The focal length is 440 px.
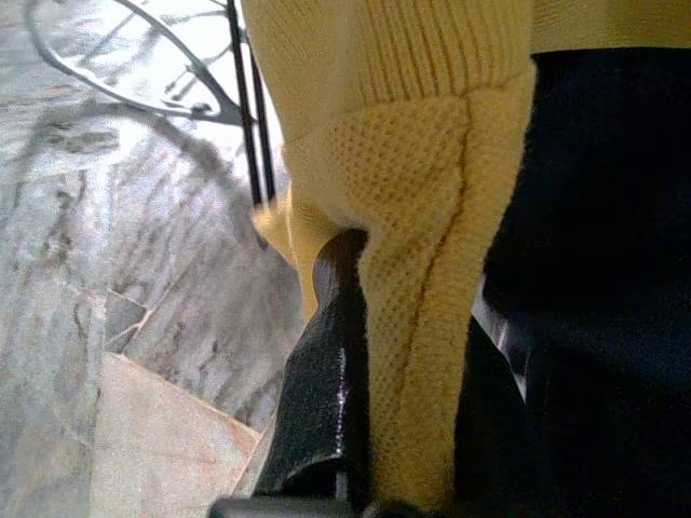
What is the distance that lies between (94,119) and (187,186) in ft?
1.048

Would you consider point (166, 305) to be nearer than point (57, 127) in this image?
Yes

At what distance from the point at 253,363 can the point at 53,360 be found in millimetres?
351

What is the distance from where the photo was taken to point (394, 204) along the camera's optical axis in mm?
58

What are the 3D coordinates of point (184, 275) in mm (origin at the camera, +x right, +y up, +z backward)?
(-312, -38, -826)

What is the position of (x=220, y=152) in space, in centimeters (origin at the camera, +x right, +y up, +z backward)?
(-28.1, 22.8, -95.8)

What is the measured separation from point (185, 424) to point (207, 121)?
65.5 cm

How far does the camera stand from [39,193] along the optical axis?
0.916 metres

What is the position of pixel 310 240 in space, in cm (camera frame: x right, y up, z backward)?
(-0.9, 0.4, -10.8)

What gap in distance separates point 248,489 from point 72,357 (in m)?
0.388

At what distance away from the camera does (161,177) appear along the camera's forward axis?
3.050 feet

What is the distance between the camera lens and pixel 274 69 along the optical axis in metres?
0.094

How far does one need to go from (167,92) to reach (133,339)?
0.600 meters

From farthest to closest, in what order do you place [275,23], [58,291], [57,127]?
[57,127]
[58,291]
[275,23]

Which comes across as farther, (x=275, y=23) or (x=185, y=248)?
(x=185, y=248)

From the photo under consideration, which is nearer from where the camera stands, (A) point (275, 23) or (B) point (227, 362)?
(A) point (275, 23)

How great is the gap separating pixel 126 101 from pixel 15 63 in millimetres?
351

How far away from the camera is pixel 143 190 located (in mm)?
916

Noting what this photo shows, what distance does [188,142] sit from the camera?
0.972m

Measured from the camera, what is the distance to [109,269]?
833 mm

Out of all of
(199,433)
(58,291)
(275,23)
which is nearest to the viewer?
(275,23)

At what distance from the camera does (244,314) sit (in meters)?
0.789

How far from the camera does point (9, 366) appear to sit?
0.749 metres
